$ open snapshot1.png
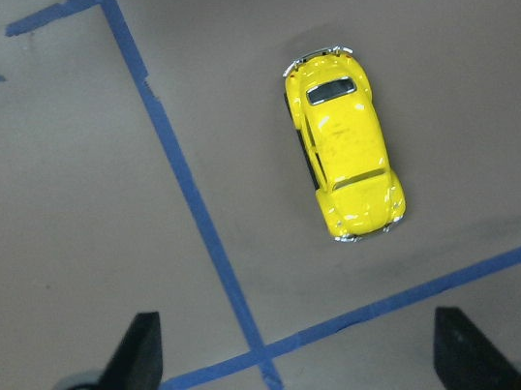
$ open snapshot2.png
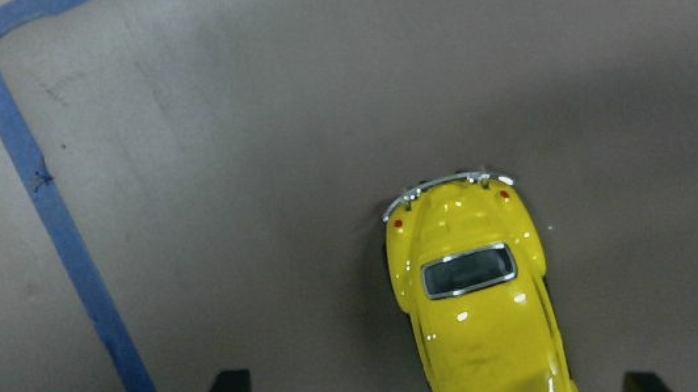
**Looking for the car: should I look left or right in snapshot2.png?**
right

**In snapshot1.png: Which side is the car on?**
right

